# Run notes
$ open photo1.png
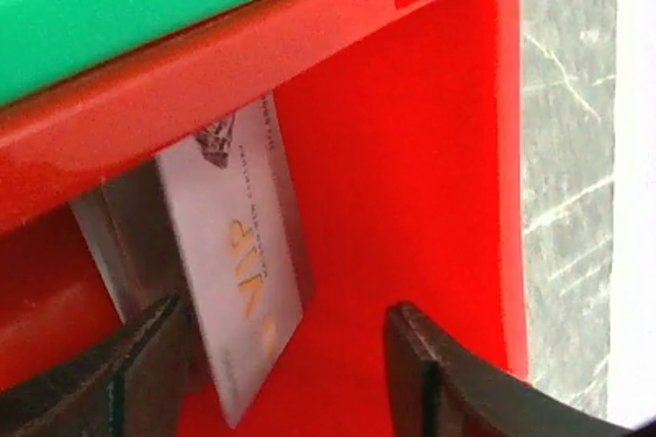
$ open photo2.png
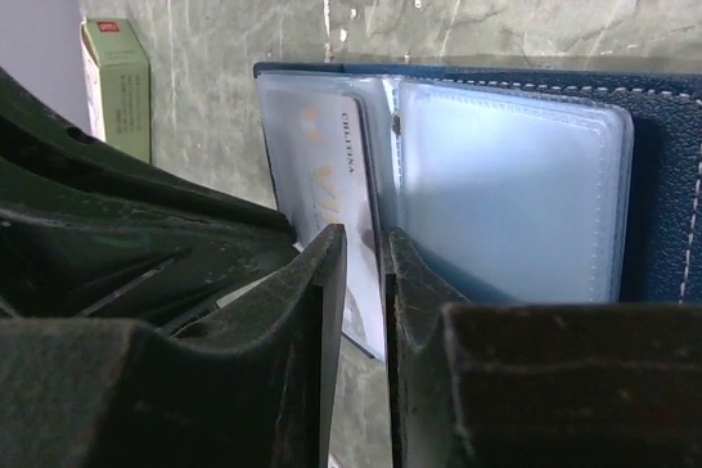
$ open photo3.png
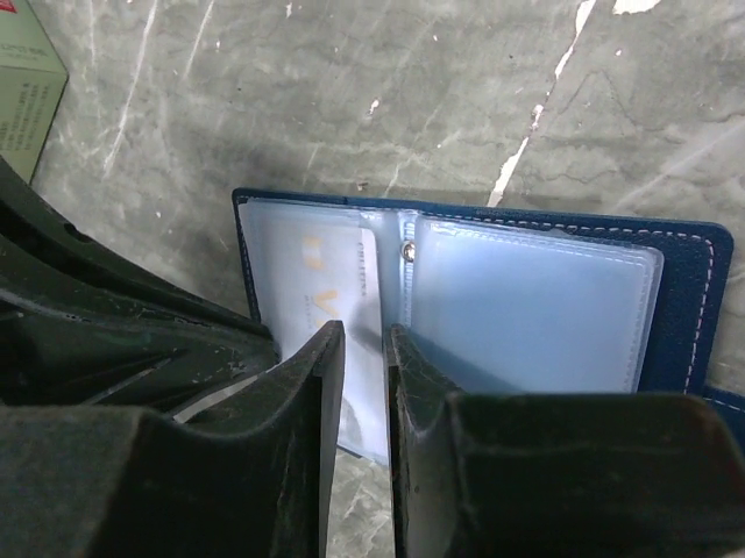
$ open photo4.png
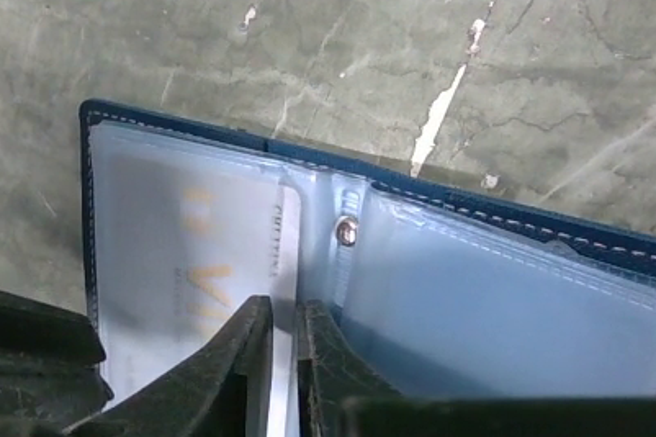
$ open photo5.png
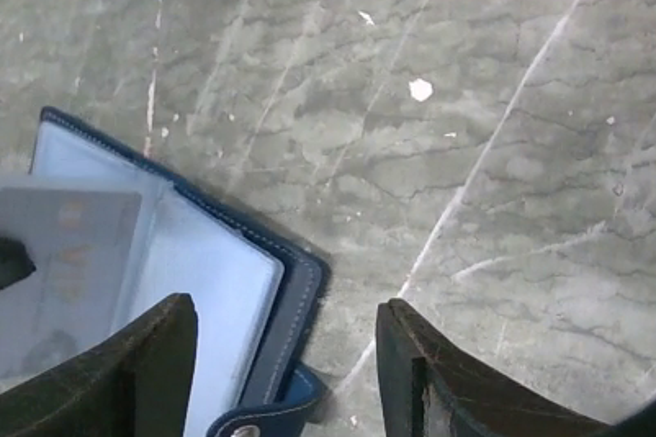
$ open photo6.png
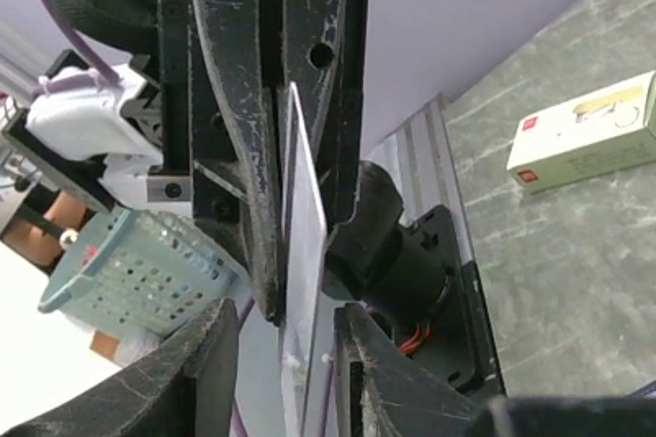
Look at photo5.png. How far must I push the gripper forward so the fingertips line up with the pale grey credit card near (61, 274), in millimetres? 61 mm.
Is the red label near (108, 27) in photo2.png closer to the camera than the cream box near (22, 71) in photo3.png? Nope.
